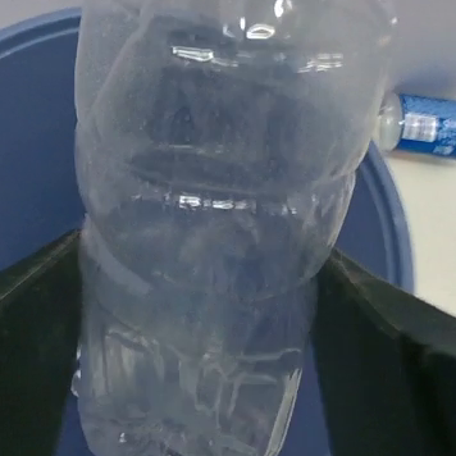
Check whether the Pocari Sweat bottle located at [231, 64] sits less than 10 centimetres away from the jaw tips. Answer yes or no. Yes
